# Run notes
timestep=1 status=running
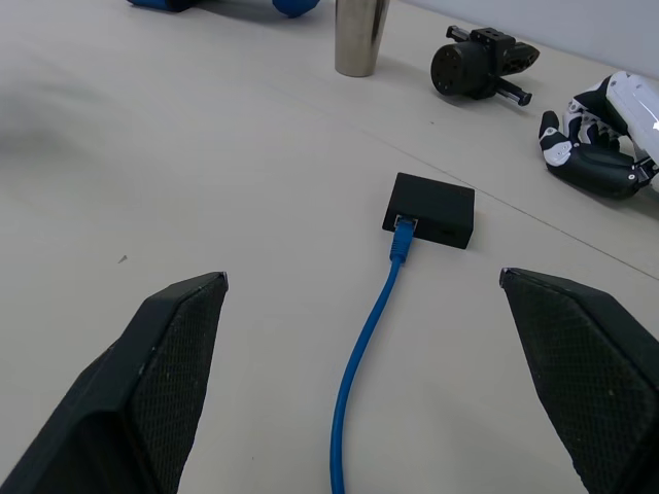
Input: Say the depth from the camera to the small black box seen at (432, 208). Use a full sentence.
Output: The camera's distance to the small black box seen at (432, 208) comes out to 26.8 cm.
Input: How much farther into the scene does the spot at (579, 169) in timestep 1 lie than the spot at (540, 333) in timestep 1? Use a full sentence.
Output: How much farther the spot at (579, 169) in timestep 1 is than the spot at (540, 333) in timestep 1 from the camera: 23.6 cm.
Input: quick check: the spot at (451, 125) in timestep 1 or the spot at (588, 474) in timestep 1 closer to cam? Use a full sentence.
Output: Between the spot at (451, 125) in timestep 1 and the spot at (588, 474) in timestep 1, the one more in the foreground is the spot at (588, 474) in timestep 1.
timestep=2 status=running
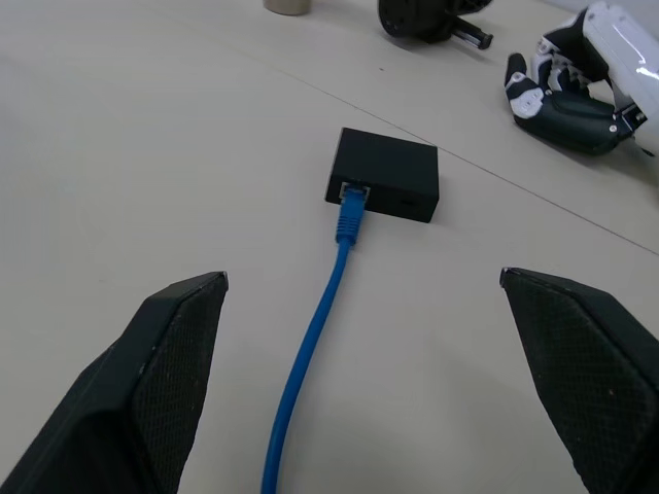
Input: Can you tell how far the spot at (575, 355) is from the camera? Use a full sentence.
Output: From where the picture was taken, the spot at (575, 355) is about 7.2 cm away.
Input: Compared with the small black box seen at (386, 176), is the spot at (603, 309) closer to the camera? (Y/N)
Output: Y
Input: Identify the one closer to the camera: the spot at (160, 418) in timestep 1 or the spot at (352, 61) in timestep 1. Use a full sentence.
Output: From the camera's viewpoint, the closer of the spot at (160, 418) in timestep 1 and the spot at (352, 61) in timestep 1 is the spot at (160, 418) in timestep 1.
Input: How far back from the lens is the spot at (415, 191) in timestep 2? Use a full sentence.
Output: The depth at the spot at (415, 191) in timestep 2 is 20.4 cm.
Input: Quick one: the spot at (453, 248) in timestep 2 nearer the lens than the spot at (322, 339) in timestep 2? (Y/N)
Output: N
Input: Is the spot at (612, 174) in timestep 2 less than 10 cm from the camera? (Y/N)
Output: N
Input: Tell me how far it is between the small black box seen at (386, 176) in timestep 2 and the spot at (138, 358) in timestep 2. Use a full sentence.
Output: From the small black box seen at (386, 176) in timestep 2 to the spot at (138, 358) in timestep 2 it is 16.7 cm.
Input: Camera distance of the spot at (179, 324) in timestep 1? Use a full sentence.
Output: The distance from the camera to the spot at (179, 324) in timestep 1 is 7.2 cm.
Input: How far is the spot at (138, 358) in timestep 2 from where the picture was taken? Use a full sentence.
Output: The camera's distance to the spot at (138, 358) in timestep 2 comes out to 6.2 cm.
